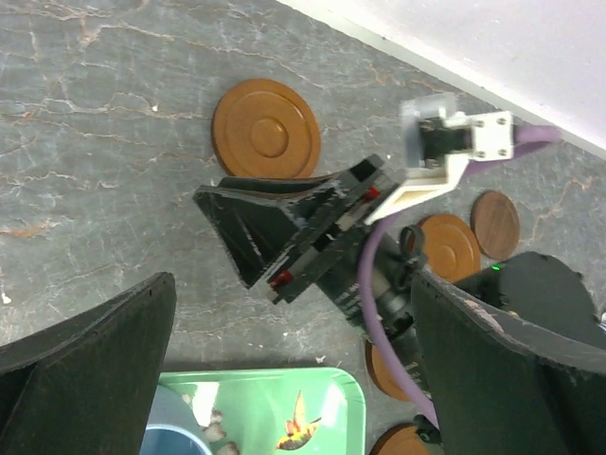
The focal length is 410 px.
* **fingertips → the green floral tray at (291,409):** 272 millimeters
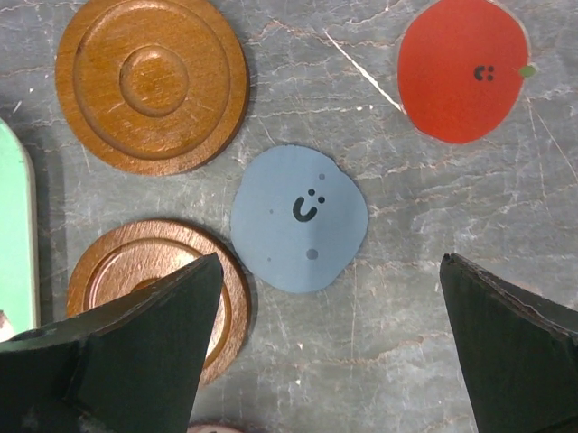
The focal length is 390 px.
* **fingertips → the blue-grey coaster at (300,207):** 92 millimeters
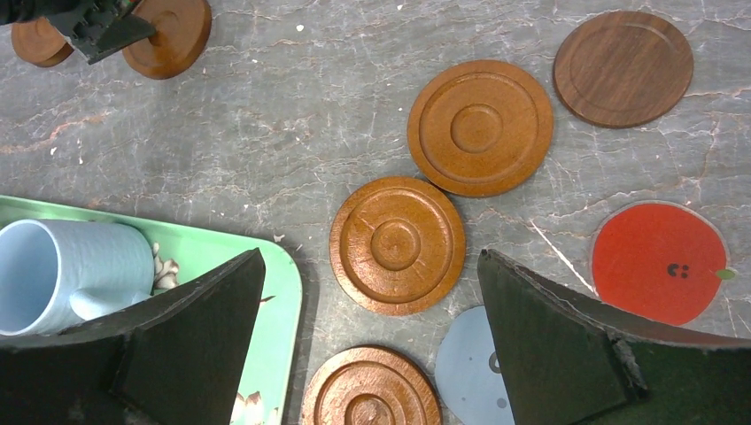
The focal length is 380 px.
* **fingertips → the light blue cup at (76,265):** 276 millimeters
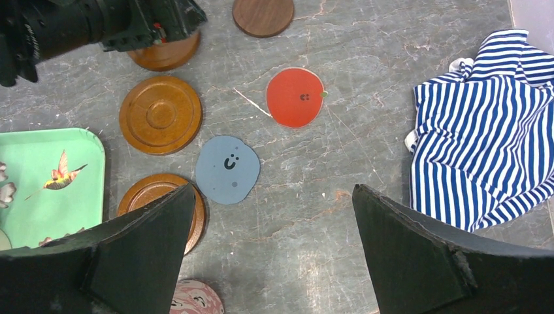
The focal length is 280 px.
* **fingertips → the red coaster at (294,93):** 260 millimeters
